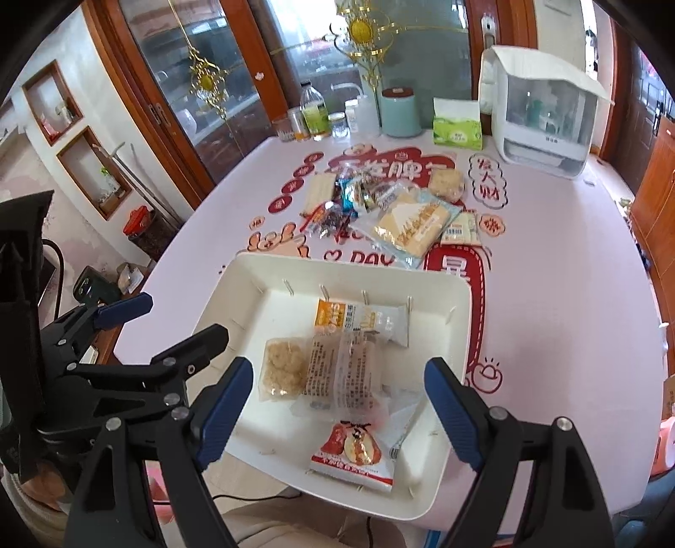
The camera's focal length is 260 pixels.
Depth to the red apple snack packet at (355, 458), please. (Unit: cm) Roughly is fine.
22cm
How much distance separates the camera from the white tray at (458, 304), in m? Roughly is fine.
0.27m
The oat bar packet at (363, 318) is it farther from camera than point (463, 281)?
yes
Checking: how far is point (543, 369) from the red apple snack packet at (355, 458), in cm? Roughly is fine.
26cm
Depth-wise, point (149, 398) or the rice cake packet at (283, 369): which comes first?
point (149, 398)
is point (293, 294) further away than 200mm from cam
yes
